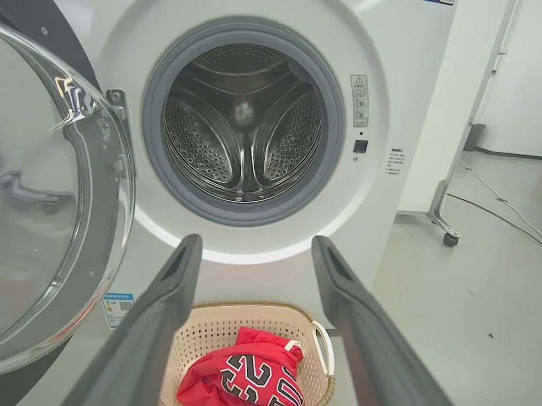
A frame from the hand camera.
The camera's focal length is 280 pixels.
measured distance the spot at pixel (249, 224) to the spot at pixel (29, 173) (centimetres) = 30.3
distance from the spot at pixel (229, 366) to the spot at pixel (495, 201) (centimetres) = 162.3
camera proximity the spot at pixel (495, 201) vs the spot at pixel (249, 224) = spot at pixel (249, 224)
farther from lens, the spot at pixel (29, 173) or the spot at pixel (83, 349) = spot at pixel (83, 349)
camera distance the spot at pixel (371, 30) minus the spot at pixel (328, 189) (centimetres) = -11.3
